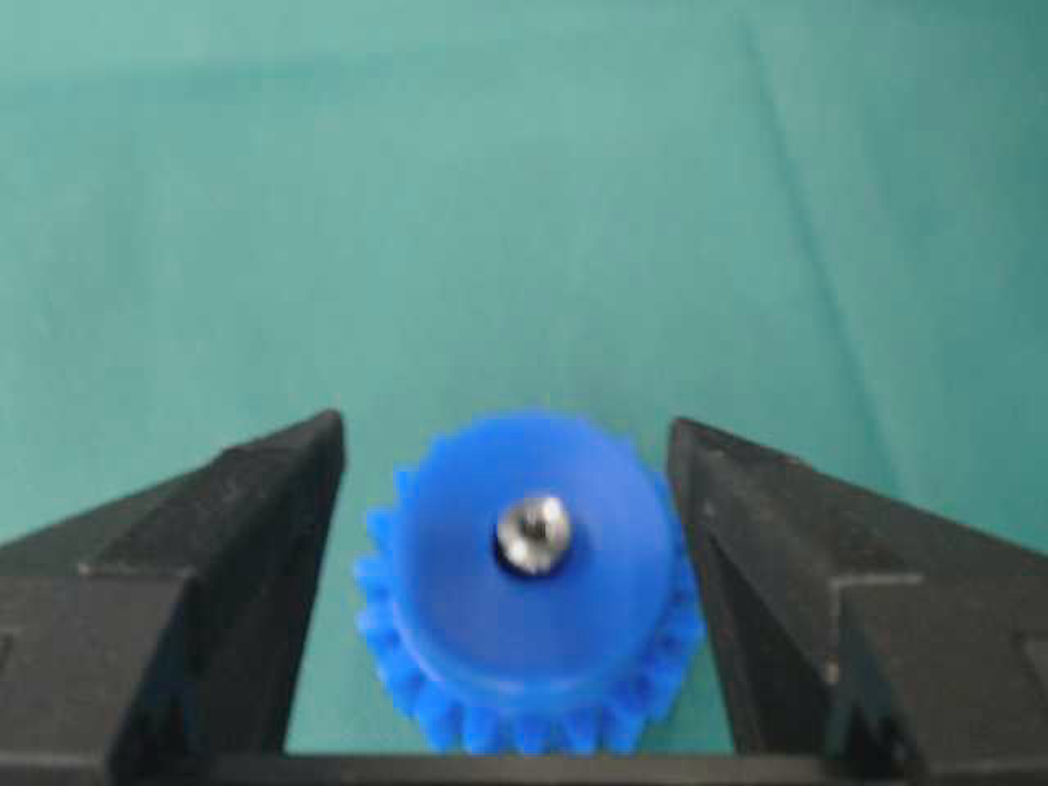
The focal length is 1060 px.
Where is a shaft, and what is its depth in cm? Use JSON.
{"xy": [536, 531], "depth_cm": 18.0}
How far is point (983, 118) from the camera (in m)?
0.279
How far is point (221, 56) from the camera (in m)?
0.293
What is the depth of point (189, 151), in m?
0.278
